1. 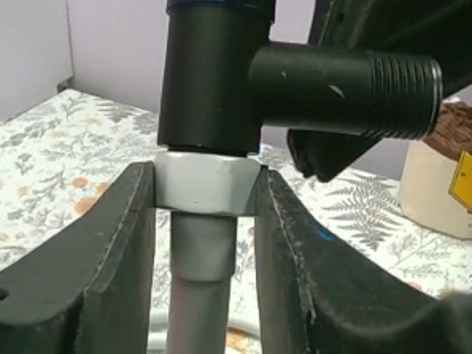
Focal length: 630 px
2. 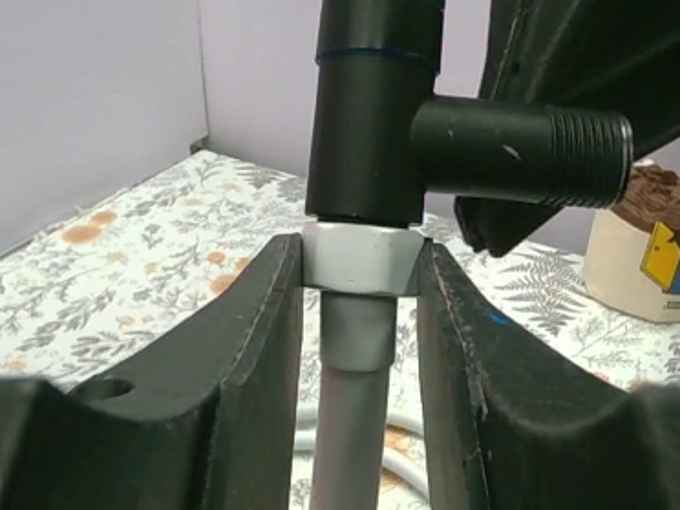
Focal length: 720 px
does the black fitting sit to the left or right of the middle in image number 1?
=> Right.
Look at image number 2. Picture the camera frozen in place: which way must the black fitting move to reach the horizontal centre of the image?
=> Left.
